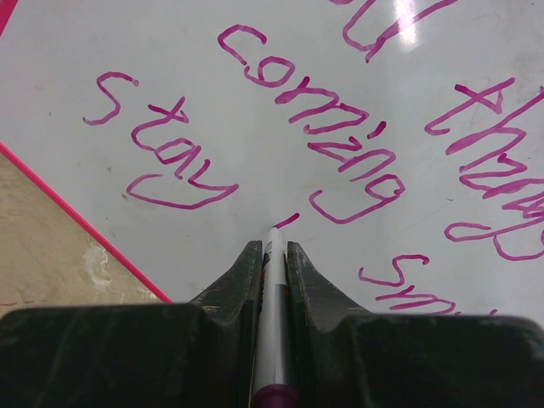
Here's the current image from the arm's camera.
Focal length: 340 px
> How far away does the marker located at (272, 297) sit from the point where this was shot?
Close to 0.101 meters.
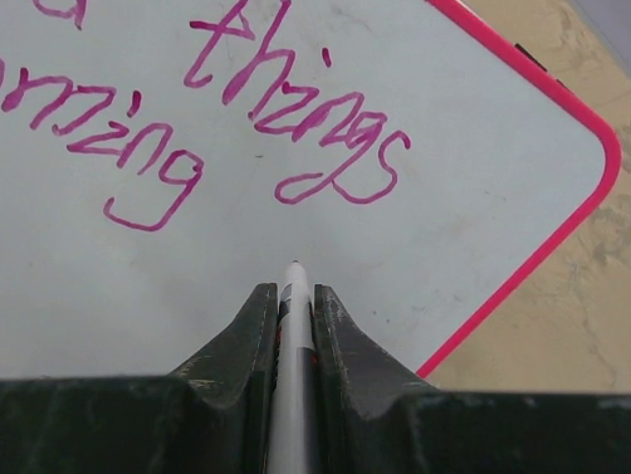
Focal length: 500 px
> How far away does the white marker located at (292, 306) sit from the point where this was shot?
Close to 0.135 meters.
